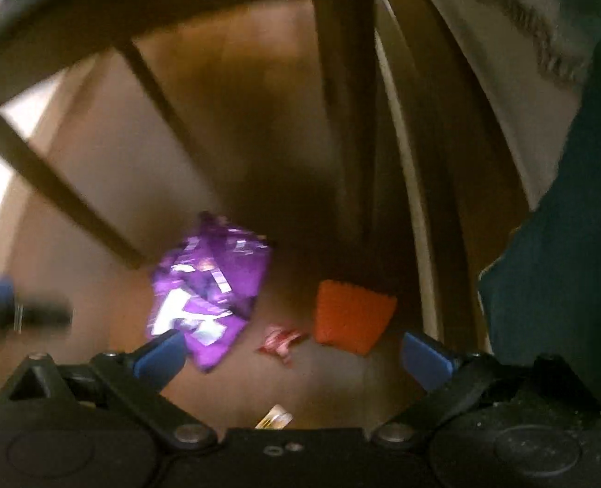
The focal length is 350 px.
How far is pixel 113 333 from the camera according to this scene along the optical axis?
1.691 feet

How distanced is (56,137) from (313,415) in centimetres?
91.8

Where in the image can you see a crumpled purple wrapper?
(208, 294)

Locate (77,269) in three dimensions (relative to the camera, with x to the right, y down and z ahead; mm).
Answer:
(-441, 47, 581)

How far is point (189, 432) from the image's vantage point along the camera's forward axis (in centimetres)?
5.5

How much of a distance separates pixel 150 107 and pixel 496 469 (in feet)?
2.862

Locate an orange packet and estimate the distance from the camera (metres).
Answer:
[352,322], 0.446 metres

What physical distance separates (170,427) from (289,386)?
41.0cm

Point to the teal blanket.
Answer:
(582, 239)

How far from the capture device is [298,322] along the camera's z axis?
46.3 centimetres

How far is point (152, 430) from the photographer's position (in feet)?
0.182

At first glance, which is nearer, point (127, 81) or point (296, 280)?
point (296, 280)

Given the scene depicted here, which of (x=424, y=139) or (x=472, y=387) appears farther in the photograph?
(x=424, y=139)

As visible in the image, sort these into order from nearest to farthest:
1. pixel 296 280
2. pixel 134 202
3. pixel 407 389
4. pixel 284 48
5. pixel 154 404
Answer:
pixel 154 404 < pixel 407 389 < pixel 296 280 < pixel 134 202 < pixel 284 48

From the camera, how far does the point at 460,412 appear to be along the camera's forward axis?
63 millimetres

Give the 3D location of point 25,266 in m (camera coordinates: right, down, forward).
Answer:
(-0.639, 0.047, 0.615)

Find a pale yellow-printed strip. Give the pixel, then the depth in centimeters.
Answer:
(274, 420), 42.1 centimeters

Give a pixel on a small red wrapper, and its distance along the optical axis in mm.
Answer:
[279, 341], 456 mm

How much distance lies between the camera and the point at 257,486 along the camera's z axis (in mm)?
43

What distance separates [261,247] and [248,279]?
0.054 meters

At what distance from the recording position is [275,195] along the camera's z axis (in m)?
0.557

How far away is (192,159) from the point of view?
2.058 feet
